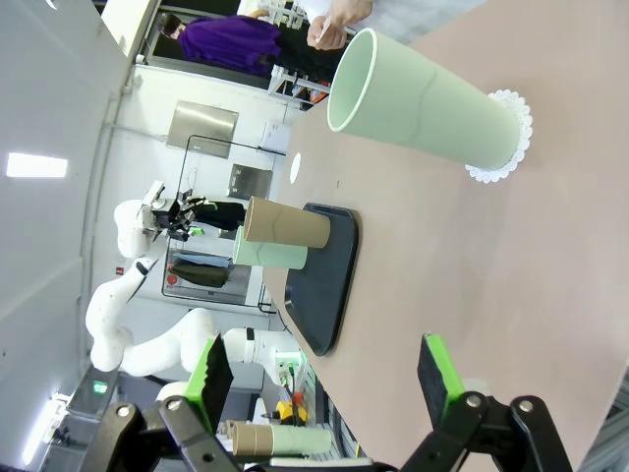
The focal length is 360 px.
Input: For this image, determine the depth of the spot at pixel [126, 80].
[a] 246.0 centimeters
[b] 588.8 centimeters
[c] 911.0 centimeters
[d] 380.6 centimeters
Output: d
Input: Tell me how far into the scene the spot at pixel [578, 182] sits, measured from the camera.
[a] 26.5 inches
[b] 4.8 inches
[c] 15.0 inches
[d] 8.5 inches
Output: d
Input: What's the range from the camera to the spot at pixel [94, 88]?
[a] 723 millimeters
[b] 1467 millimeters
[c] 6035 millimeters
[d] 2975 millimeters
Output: d
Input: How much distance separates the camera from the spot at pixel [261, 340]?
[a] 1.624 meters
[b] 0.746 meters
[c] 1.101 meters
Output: c
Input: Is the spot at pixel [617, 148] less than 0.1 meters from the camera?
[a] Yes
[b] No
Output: b
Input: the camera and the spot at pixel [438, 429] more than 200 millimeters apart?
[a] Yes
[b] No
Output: b
